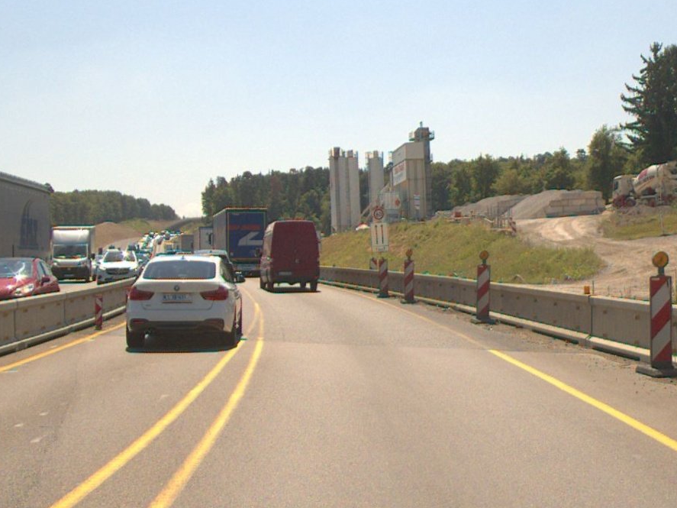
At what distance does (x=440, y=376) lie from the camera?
50.4 feet

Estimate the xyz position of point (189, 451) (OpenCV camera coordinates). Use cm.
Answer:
(-118, 149, 993)

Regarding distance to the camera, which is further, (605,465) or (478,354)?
(478,354)

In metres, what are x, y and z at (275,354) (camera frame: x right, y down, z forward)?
(-0.97, 1.50, 19.33)

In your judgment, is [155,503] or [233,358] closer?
[155,503]

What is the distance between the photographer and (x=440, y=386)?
14.3m

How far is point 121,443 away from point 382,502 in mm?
3310

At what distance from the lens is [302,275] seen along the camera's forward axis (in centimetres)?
4728

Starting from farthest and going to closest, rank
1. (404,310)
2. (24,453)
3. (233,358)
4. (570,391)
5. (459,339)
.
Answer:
1. (404,310)
2. (459,339)
3. (233,358)
4. (570,391)
5. (24,453)

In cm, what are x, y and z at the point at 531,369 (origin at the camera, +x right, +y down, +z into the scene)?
(255, 145, 1614)

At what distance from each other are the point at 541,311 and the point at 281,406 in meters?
11.2

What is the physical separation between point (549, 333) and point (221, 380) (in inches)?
348

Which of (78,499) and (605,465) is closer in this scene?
(78,499)

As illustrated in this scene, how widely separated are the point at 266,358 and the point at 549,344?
15.7 ft

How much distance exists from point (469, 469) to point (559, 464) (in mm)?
690

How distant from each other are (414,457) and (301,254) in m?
37.9

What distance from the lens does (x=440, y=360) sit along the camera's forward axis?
1797cm

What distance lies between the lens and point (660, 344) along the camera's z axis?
50.2ft

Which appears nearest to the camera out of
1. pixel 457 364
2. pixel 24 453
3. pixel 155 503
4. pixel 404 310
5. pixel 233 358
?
pixel 155 503

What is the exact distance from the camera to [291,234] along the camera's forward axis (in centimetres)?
4726

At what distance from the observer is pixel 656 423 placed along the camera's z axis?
1090 cm

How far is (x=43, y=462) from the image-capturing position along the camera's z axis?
31.3 feet

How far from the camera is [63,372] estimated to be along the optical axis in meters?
17.1
